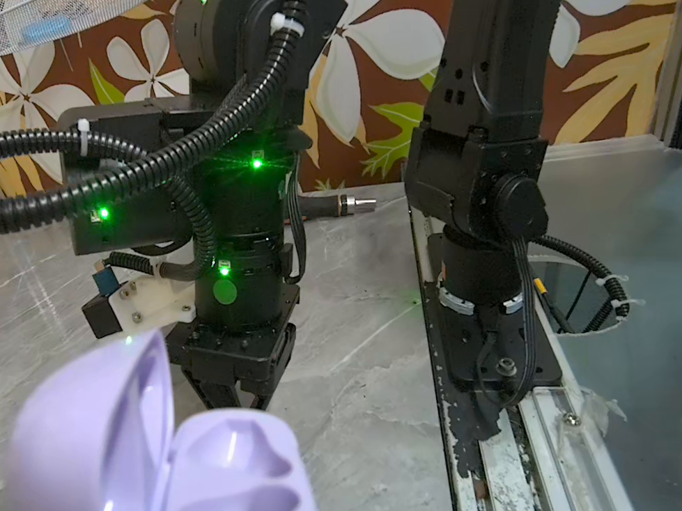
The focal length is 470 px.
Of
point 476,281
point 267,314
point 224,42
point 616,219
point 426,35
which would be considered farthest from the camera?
point 426,35

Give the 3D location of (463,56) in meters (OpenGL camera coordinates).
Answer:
(0.072, 0.118, -0.329)

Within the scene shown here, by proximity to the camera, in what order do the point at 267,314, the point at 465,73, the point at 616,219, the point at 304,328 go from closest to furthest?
1. the point at 267,314
2. the point at 465,73
3. the point at 304,328
4. the point at 616,219

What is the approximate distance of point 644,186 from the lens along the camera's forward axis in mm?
586

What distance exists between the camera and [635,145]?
66.2cm

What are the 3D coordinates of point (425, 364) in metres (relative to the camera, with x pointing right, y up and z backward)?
(0.062, -0.082, -0.399)

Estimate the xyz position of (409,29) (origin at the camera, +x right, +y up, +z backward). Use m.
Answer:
(0.075, 0.261, -0.624)

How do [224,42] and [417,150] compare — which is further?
[417,150]

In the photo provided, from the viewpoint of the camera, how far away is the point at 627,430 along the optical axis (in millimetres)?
341

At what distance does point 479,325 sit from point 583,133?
1.239 ft

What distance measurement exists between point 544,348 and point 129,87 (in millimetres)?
619

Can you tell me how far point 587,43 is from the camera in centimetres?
62.7

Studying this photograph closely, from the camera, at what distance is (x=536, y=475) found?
1.060ft

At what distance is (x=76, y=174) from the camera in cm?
20.0

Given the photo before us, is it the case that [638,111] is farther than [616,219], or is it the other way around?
[638,111]

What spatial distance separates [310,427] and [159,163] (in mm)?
238

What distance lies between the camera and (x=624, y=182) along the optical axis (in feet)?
1.966

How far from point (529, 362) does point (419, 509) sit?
11.1 cm

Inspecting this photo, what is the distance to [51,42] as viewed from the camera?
2.082 feet

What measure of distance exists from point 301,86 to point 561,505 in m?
0.265

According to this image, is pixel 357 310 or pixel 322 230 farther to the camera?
pixel 322 230

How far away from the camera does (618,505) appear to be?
0.301 meters

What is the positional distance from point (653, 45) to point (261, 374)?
59.6 cm
